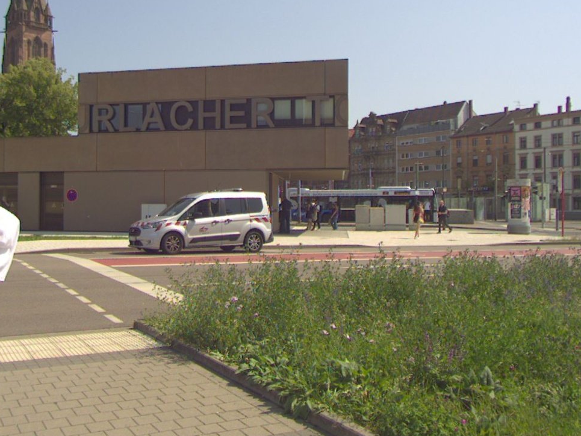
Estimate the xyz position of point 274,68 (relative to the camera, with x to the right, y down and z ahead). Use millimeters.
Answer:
(-756, -6484, 26849)

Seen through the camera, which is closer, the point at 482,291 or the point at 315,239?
the point at 482,291

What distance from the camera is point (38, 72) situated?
7244 cm

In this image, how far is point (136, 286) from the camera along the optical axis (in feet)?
30.9

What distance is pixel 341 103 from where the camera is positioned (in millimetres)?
26703

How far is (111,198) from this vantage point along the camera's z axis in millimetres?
27609

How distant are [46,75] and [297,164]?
5821cm

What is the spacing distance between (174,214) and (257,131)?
1138 cm

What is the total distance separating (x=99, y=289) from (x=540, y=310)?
5933mm

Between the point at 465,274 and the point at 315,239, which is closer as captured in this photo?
the point at 465,274

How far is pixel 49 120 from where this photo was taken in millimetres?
73390

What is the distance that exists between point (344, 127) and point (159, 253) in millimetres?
13239

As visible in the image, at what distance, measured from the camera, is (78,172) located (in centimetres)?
2760

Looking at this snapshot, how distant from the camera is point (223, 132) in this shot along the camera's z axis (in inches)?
1066

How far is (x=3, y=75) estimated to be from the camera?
68887 millimetres

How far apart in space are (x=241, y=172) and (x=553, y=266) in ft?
63.1

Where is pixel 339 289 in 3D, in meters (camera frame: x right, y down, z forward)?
(0.55, 0.79, 7.08)

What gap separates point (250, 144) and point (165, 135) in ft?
13.2

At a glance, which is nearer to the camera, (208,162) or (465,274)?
(465,274)

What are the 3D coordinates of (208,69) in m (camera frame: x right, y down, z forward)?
(-3.81, -6.61, 27.02)

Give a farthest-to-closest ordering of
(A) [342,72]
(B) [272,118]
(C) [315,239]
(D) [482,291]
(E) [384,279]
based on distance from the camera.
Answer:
(B) [272,118] > (A) [342,72] > (C) [315,239] > (D) [482,291] > (E) [384,279]

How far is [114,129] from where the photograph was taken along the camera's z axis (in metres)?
27.5

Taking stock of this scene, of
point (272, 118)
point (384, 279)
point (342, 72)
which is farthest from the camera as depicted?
point (272, 118)
